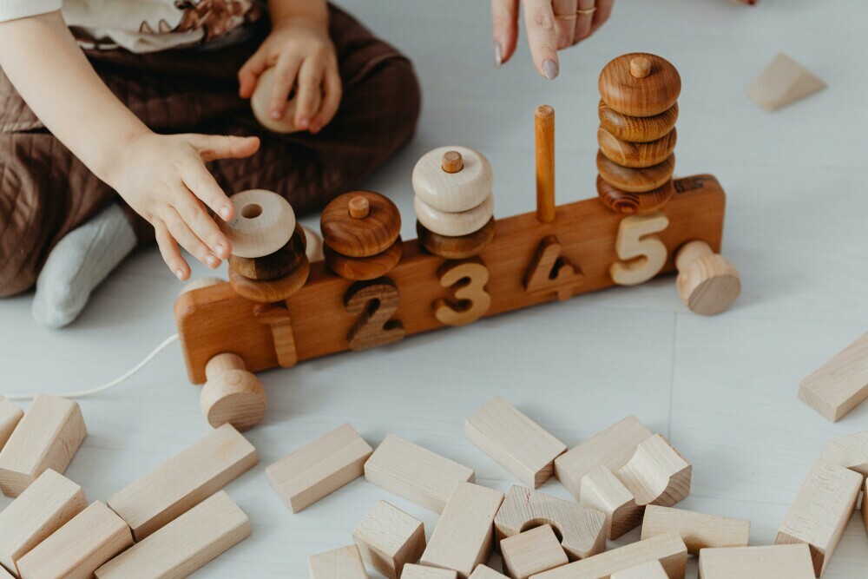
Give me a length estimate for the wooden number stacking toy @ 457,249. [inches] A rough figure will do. 15
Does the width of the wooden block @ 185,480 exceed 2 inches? No.
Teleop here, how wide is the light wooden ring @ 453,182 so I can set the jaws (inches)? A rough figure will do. 2
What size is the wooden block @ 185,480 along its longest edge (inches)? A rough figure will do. 4
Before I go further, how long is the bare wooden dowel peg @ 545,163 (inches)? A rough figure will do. 3
